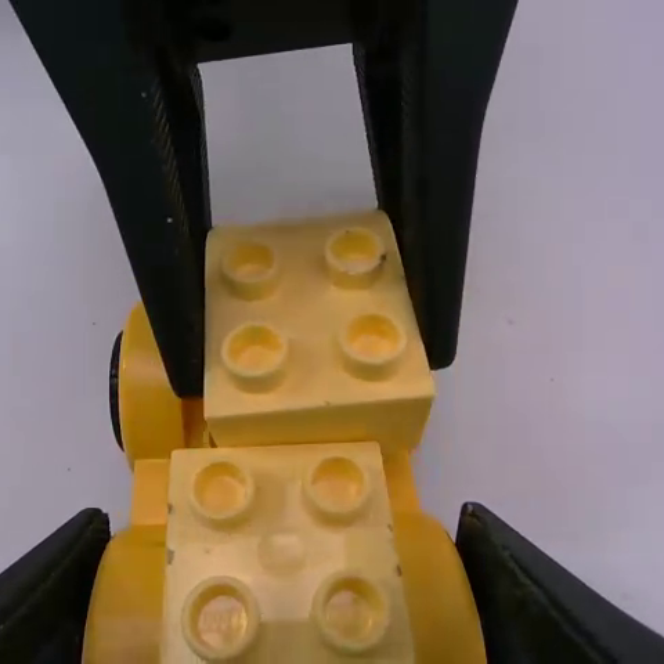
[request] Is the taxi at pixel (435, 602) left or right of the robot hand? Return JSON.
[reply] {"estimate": "right"}
